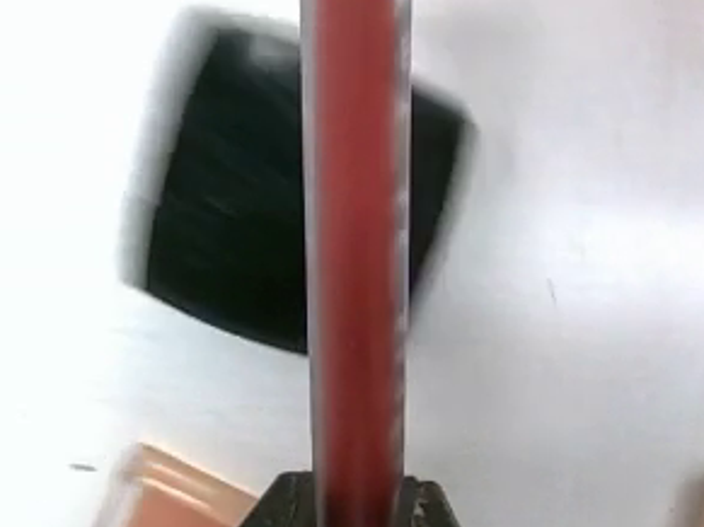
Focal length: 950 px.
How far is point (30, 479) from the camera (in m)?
0.254
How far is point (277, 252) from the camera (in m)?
0.209
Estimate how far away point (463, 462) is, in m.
0.244
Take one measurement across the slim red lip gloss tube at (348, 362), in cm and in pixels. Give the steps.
Actual size ~ 1.2 cm
Edges: (310, 362), (402, 362)
Apparent size = 402 - 310 = 92 px
